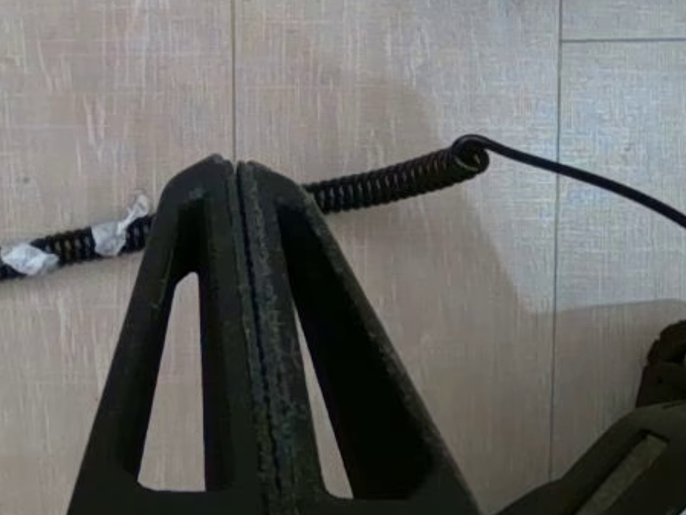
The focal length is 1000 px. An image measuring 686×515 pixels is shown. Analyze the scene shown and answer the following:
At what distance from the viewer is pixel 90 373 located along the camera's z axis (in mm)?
641

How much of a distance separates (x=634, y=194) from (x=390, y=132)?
0.165 metres

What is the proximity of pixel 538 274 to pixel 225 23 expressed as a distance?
0.262 meters

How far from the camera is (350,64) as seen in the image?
65.1 centimetres

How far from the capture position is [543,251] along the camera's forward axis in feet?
2.259

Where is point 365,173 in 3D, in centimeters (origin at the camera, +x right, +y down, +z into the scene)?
(1.1, -5.2, 62.9)

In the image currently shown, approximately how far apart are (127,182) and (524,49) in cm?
26.9

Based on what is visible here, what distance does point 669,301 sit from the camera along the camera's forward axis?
70.9cm

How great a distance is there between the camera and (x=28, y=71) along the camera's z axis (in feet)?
2.009

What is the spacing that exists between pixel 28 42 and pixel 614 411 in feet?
1.500

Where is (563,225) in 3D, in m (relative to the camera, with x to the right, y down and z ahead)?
(0.138, -0.021, 0.689)

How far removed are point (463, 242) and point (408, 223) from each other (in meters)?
0.038

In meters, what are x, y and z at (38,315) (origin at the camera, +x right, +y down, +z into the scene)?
(-0.199, 0.038, 0.631)

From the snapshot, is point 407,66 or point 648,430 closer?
point 648,430

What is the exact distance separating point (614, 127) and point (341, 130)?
0.580ft

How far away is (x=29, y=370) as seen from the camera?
0.635m

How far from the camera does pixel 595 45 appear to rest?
0.678 metres

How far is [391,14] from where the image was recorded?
652mm

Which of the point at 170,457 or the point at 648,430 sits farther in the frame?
the point at 170,457

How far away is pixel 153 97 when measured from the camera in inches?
24.79
